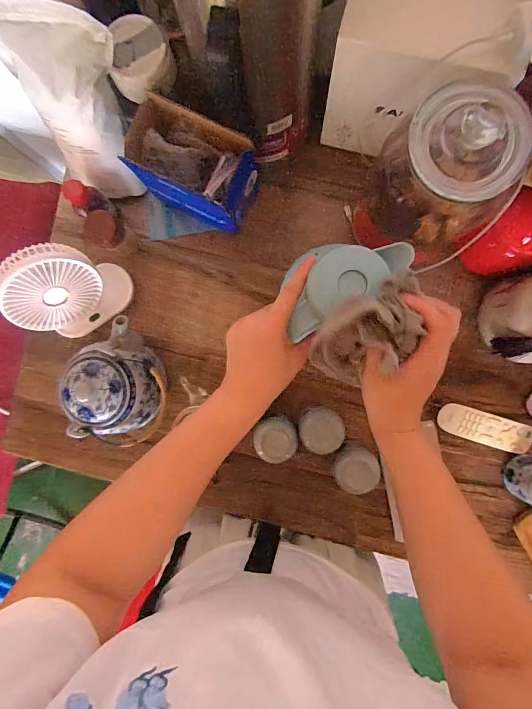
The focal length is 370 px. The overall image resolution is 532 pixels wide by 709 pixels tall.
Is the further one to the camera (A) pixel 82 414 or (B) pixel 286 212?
(B) pixel 286 212

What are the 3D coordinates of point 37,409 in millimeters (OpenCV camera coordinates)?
(-383, 93, 626)

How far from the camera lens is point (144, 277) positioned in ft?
1.93

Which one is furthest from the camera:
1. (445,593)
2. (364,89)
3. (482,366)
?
(482,366)

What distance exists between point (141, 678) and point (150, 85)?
0.58m

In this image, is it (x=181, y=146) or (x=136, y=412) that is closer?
(x=181, y=146)

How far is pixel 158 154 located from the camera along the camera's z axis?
479 millimetres

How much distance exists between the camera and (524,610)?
0.31 m

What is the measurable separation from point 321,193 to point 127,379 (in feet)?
1.35

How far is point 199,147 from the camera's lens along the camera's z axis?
48.7 cm

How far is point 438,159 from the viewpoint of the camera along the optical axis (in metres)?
0.36

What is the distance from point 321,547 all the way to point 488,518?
0.26 m

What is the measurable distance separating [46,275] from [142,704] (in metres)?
0.43

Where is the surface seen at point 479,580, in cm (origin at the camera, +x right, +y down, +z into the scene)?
(18.5, 19.7, 32.4)

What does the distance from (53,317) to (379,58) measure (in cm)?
50.7

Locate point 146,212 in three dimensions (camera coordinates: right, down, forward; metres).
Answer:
(-0.189, -0.225, 0.590)

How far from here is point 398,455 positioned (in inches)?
14.37

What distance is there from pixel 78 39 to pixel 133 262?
0.878 feet

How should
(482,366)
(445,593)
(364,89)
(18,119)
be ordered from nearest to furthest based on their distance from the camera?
(445,593) < (364,89) < (482,366) < (18,119)

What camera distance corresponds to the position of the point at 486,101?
34.8 centimetres

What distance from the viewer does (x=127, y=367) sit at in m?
0.52

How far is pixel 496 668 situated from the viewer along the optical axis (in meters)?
0.30

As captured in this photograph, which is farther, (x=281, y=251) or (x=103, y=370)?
(x=281, y=251)
